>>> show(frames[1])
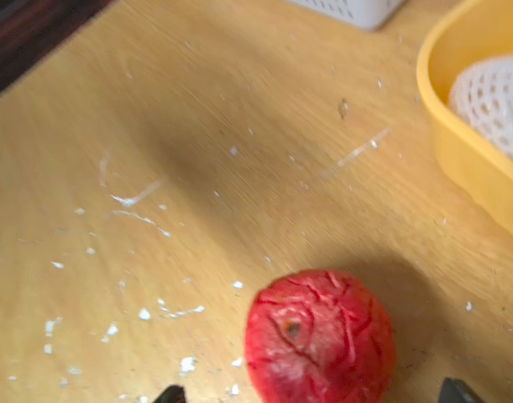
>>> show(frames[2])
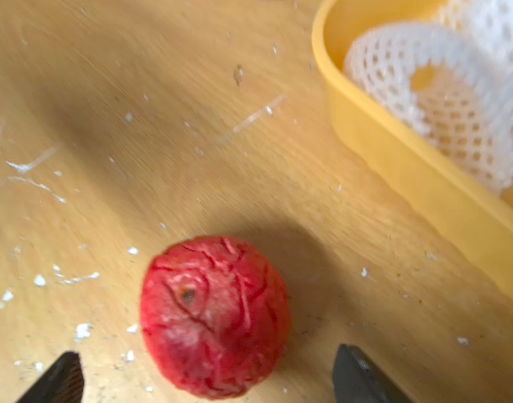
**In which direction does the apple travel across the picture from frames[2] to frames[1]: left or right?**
right

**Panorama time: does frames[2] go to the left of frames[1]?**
no

